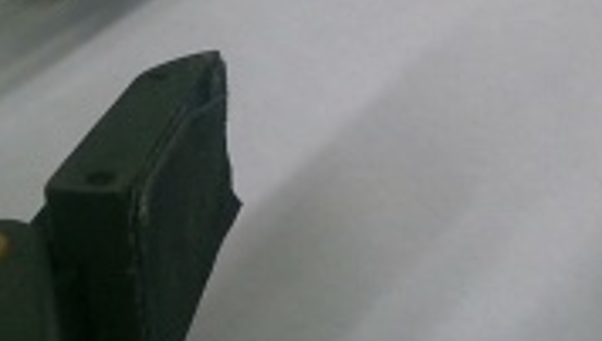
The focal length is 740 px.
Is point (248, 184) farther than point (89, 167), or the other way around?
point (248, 184)

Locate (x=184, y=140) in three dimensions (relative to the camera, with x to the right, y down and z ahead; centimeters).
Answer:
(-1.3, -0.4, 8.4)

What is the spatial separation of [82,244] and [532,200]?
0.100 metres

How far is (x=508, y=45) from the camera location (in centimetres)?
15.8

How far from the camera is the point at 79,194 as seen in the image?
7.1cm

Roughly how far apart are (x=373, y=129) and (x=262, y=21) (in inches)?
1.30

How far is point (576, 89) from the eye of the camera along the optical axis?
6.15 inches

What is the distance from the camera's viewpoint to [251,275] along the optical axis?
13.5 centimetres

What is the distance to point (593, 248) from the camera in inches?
5.66

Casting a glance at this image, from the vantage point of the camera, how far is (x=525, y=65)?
0.157 meters

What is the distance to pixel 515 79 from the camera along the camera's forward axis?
156 mm

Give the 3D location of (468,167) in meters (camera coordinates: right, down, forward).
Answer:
(0.034, -0.001, 0.147)

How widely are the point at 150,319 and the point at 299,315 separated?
61mm

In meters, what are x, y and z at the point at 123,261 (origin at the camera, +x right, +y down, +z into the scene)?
(-0.017, 0.008, 0.073)

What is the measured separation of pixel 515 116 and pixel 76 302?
106 millimetres

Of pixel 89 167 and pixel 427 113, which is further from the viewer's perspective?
pixel 427 113

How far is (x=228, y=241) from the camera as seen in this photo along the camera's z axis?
13.7 centimetres

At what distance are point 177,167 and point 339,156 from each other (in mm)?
67

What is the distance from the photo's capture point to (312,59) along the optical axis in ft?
0.498

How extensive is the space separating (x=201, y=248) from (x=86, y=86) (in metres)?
0.064

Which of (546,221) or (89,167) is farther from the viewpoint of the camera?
(546,221)
